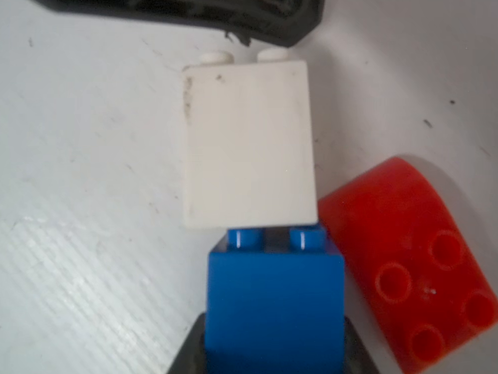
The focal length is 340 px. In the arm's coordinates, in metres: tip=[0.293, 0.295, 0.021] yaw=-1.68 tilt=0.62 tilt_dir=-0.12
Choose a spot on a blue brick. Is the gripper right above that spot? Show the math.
Blue brick: at (275, 298)
Where the gripper would land: (270, 332)
Gap right in the image ≈ 0.002 m
Gap up in the image ≈ 0.012 m
Image right, in the arm's axes = (cos(yaw), sin(yaw)) = (cos(-1.68), sin(-1.68)) = (-0.109, -0.994)
Image up, in the arm's axes = (-sin(yaw), cos(yaw)) = (0.994, -0.109)
Move = gap right × image right + gap up × image up = 0.002 × (-0.109, -0.994) + 0.012 × (0.994, -0.109) = (0.012, -0.003) m
Target = tip + move = (0.293, 0.295) + (0.012, -0.003) = (0.305, 0.292) m
Length of the move = √(0.012² + (-0.003)²) = 0.012 m
Lined up (within 0.02 m)? 0.012 < 0.02, so yes
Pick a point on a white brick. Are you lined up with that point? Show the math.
White brick: at (248, 143)
Where the gripper would land: (270, 332)
Gap right in the image ≈ -0.006 m
Gap up in the image ≈ 0.049 m
Image right, in the arm's axes = (cos(yaw), sin(yaw)) = (cos(-1.68), sin(-1.68)) = (-0.109, -0.994)
Image up, in the arm's axes = (-sin(yaw), cos(yaw)) = (0.994, -0.109)
Move = gap right × image right + gap up × image up = -0.006 × (-0.109, -0.994) + 0.049 × (0.994, -0.109) = (0.049, 0.001) m
Target = tip + move = (0.293, 0.295) + (0.049, 0.001) = (0.342, 0.296) m
Length of the move = √(0.049² + 0.001²) = 0.049 m
Lined up (within 0.02 m)? 0.049 ≥ 0.02, so no
